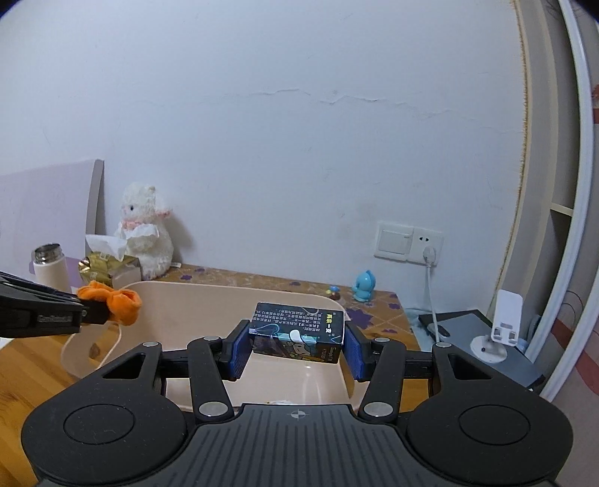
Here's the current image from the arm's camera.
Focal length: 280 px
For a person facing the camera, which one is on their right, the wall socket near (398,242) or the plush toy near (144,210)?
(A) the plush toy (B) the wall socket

A

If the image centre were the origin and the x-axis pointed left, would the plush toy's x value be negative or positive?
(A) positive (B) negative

A

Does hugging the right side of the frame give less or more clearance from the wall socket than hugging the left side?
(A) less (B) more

A

